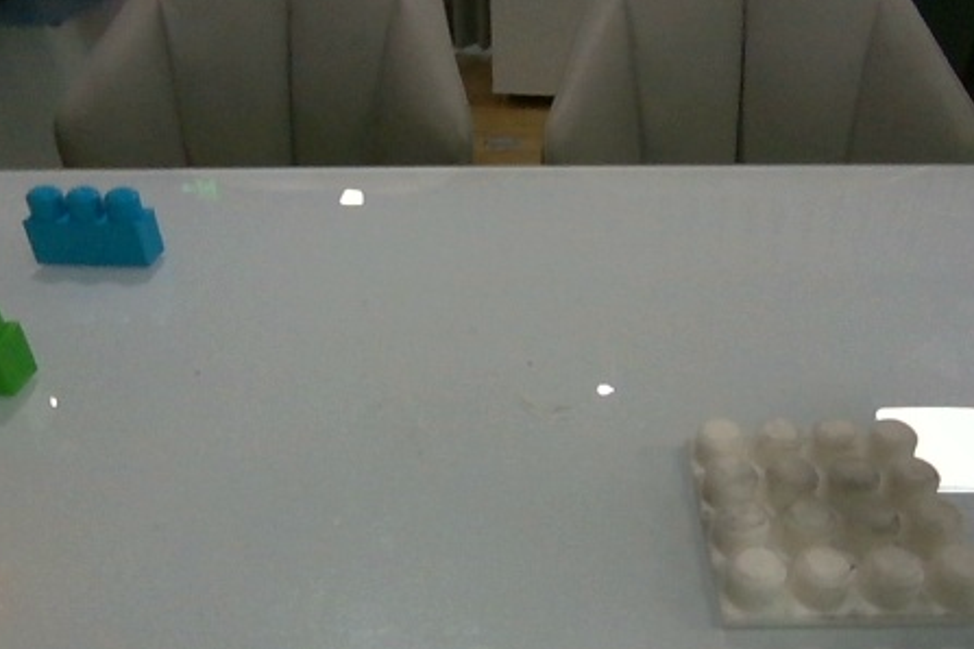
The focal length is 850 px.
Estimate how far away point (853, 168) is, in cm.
97.5
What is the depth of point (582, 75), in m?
0.96
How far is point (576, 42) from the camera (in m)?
0.98
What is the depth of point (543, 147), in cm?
94.0
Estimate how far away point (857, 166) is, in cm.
97.5
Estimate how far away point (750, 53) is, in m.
1.01
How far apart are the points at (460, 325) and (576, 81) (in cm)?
44.4
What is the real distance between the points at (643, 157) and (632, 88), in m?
0.08
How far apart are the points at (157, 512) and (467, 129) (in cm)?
60.5
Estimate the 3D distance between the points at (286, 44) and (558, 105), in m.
0.35
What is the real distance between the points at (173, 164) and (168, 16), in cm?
17.1
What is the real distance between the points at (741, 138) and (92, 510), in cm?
82.4
